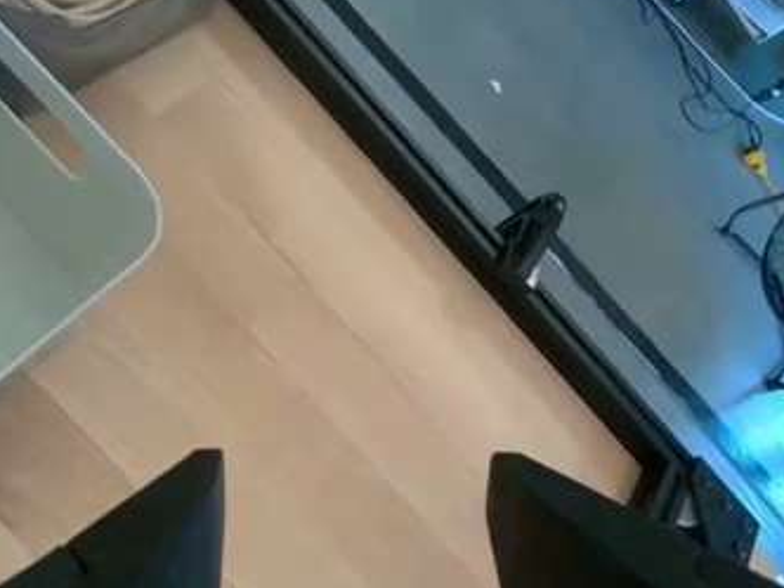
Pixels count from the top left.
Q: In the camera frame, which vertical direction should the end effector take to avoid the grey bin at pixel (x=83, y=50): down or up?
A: Down
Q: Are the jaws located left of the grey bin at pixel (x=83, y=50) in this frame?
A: No
